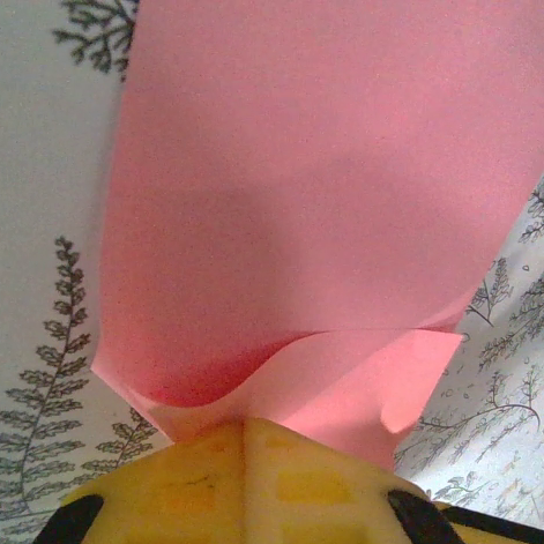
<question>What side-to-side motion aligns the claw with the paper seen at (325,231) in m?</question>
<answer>Roughly 0.014 m right.</answer>
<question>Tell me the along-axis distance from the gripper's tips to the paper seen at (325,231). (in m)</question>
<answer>The paper seen at (325,231): 0.005 m.</answer>
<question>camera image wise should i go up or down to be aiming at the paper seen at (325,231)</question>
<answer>Looks like up.</answer>
